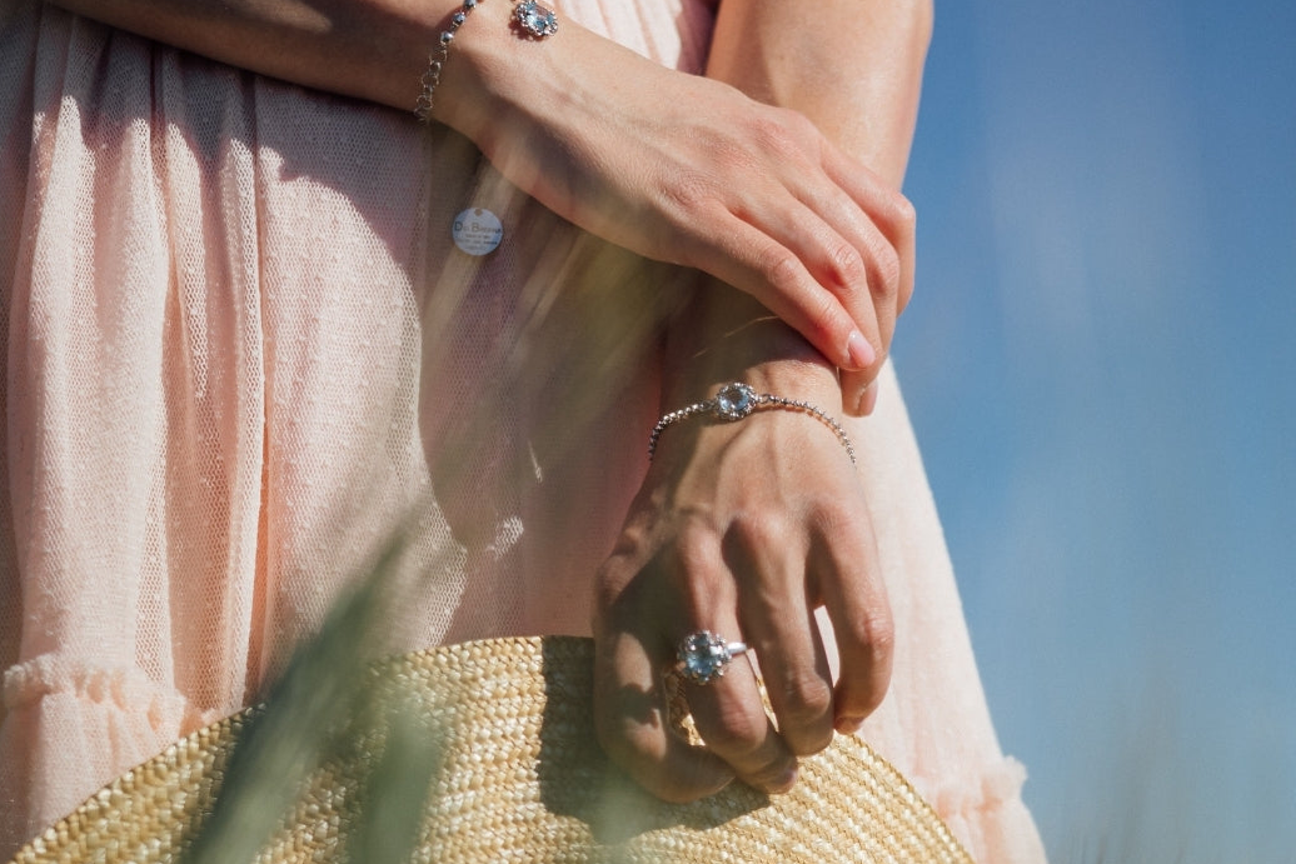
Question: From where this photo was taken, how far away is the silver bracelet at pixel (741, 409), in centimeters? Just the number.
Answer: 65.7

